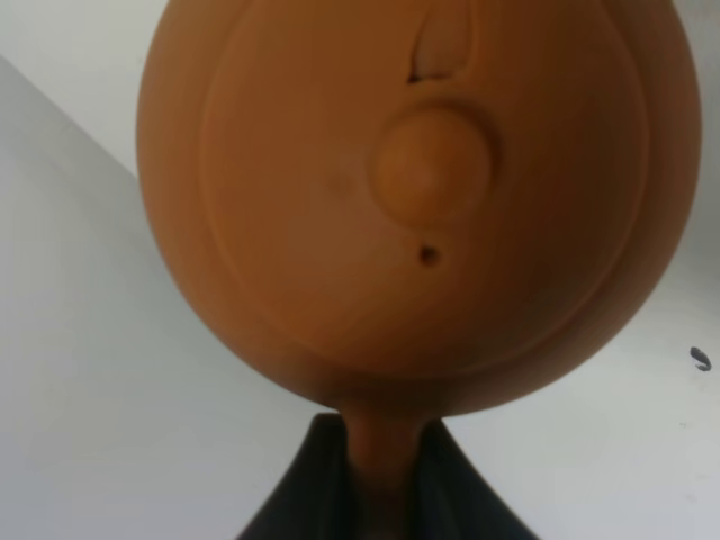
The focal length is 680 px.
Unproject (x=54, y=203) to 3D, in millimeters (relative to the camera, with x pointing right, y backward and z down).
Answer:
(-204, -464, -42)

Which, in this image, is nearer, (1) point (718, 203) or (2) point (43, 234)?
(1) point (718, 203)

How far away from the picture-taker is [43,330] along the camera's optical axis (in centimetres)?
44.2

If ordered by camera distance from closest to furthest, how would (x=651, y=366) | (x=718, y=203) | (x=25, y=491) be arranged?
(x=718, y=203) → (x=651, y=366) → (x=25, y=491)

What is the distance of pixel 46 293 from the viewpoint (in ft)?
1.470

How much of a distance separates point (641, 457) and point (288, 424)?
261 millimetres

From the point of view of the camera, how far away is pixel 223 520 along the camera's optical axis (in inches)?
17.58

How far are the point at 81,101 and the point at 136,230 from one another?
0.090m

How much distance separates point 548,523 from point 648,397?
152mm

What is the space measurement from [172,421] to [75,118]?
0.218 meters

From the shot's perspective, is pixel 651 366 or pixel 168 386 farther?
pixel 168 386

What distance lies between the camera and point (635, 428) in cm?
24.6

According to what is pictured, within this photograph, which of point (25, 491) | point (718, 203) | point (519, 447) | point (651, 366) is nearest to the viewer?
point (718, 203)

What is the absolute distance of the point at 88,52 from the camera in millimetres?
389

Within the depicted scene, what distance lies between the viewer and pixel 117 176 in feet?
1.573

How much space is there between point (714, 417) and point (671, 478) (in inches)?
1.91

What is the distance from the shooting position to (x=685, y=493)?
0.819ft

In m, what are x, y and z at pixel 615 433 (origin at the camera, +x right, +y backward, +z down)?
(0.096, -0.257, 0.062)

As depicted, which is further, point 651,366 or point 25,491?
point 25,491

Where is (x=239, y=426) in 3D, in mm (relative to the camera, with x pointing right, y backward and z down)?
(-80, -456, 107)

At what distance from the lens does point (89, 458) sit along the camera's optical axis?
435 mm

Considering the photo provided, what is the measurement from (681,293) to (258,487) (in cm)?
33.4

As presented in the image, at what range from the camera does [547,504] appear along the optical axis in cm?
34.0
